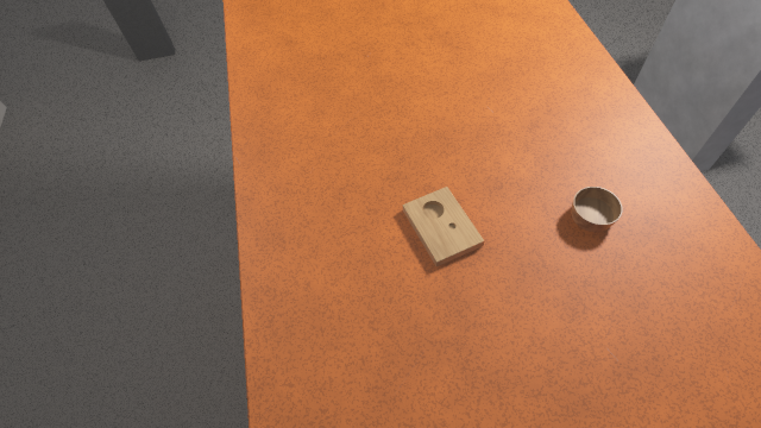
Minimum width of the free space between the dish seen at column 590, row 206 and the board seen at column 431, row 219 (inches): 4.9
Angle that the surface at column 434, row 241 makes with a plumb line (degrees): 89
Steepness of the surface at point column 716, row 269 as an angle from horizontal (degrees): 0
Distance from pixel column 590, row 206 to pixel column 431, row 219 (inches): 8.4
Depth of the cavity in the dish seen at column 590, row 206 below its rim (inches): 0.8
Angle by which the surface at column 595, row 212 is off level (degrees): 0
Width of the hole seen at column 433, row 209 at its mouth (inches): 1.1
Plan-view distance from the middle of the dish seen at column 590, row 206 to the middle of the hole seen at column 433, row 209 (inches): 8.3
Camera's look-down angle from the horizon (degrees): 56
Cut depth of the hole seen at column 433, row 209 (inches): 0.3
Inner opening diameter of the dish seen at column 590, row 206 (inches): 2.2
